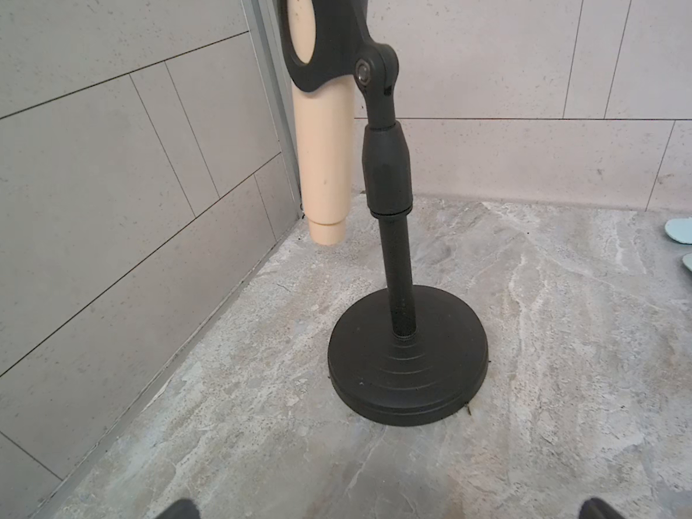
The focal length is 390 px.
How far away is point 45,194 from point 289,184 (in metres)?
0.273

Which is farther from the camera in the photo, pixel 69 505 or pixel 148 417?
pixel 148 417

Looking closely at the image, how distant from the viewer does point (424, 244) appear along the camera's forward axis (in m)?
0.382

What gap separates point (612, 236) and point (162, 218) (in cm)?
41.1

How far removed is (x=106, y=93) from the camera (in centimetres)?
32.9

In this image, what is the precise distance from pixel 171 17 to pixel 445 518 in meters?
0.416

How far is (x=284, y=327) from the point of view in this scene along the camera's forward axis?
32.4 cm

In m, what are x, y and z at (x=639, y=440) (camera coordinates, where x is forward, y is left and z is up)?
(0.198, -0.167, -0.096)

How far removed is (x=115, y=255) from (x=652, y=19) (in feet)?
1.590

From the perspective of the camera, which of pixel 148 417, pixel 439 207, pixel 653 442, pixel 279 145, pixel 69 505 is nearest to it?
pixel 653 442

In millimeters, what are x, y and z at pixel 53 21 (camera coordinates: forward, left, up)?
(298, 192, 147)

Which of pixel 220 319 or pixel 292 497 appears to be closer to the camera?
pixel 292 497

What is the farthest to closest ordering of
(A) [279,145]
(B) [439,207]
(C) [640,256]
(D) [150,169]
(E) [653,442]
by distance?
(A) [279,145], (B) [439,207], (D) [150,169], (C) [640,256], (E) [653,442]

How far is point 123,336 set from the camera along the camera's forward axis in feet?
1.135

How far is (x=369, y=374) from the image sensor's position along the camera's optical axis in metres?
0.249

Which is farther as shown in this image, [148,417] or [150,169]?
[150,169]

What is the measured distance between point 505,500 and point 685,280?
231mm

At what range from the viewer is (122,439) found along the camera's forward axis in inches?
10.60

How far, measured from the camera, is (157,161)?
1.208 feet

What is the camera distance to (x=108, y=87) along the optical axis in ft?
1.083

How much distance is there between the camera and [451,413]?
0.233 m

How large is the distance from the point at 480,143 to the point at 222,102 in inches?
10.87

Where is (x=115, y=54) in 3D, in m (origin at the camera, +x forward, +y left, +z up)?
(0.333, 0.173, 0.144)
